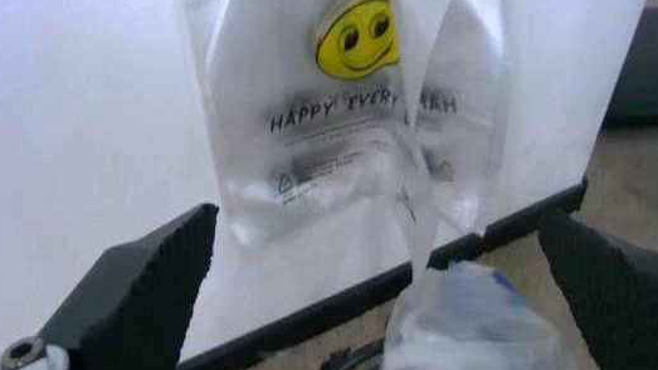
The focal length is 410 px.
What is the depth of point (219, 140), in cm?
41.1
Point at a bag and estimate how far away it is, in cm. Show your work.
Location: (315, 14)
Endpoints: (199, 88), (496, 88)
Size in pixels = 496 - 199 = 297 px
True size ≈ 28.5 cm
Depth = focal length · true size / size in pixels = 410 · 28.5 / 297 = 39.3 cm
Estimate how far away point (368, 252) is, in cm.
60.7
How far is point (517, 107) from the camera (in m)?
0.60
